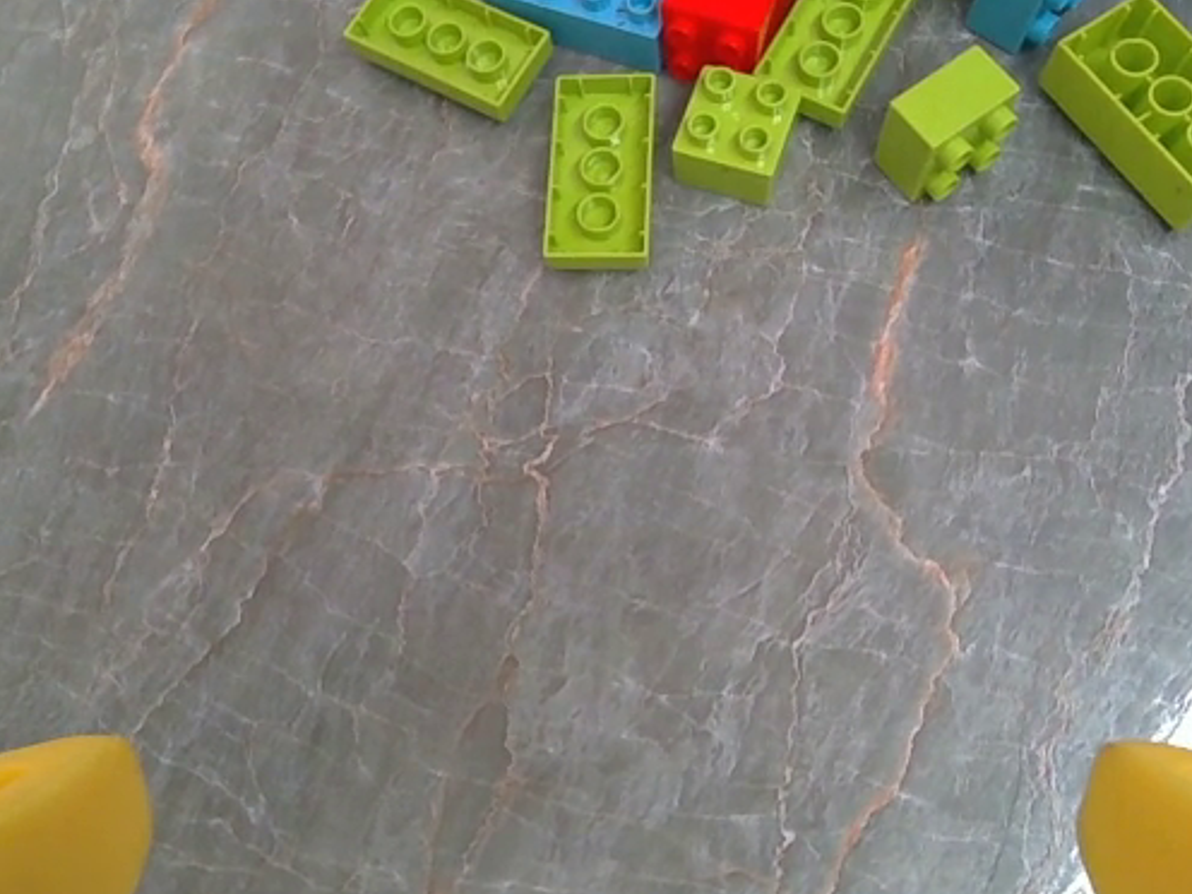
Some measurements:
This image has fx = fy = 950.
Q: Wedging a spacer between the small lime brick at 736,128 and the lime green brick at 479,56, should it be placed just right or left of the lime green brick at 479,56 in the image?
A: Right.
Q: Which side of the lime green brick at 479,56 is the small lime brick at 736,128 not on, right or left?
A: Left.
